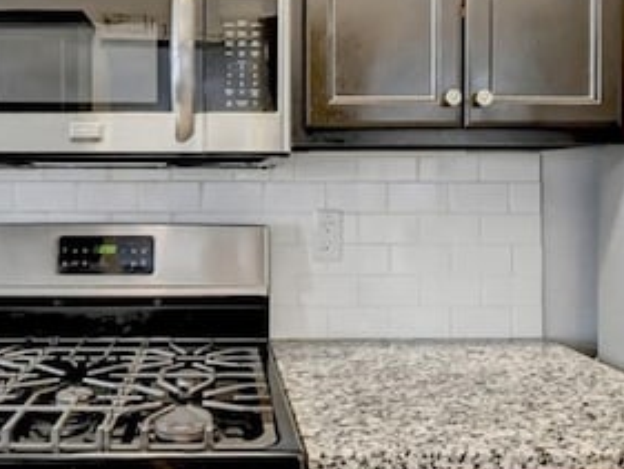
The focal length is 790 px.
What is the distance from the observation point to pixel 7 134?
57.0 inches

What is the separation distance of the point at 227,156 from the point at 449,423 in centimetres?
64

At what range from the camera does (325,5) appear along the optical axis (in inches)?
61.1

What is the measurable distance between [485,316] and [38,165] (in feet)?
3.71

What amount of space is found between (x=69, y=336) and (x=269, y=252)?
0.51 meters

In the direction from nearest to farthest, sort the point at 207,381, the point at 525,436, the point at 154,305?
the point at 525,436 → the point at 207,381 → the point at 154,305

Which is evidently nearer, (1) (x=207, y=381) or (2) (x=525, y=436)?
(2) (x=525, y=436)

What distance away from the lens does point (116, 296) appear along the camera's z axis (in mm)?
1827

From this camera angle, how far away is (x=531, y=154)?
6.47 ft

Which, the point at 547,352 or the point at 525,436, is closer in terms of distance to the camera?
the point at 525,436

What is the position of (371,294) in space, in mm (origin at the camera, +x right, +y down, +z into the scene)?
(140, 140, 1952)

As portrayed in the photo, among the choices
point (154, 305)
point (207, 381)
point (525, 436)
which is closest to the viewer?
point (525, 436)

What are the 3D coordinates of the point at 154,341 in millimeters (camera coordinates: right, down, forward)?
(-369, 244, 1834)

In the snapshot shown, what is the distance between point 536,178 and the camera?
1.97 metres

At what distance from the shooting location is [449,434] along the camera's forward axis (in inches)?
51.0

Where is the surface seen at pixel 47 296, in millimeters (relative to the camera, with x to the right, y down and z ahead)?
(-618, 144, 1813)

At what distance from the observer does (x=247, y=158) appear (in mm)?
1653

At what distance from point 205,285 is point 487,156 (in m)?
0.75

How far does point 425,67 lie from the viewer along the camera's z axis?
5.20ft

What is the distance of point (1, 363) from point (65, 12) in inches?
29.7

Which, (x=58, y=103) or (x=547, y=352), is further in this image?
(x=547, y=352)

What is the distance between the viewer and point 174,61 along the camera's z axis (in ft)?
4.68

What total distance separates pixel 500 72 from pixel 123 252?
929mm
